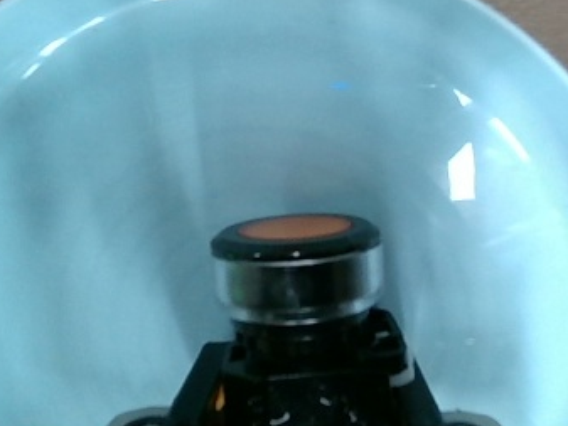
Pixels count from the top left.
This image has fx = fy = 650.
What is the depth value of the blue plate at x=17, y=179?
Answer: Approx. 6.1 inches.
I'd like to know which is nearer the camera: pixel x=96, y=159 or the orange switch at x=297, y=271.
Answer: The orange switch at x=297, y=271.
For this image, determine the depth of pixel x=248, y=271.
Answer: Approx. 5.0 inches.
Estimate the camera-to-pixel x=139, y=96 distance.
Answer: Approx. 5.7 inches.
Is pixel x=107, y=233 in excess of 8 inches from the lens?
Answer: No.
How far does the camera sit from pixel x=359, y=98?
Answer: Approx. 5.5 inches.
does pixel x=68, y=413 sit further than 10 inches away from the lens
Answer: No.
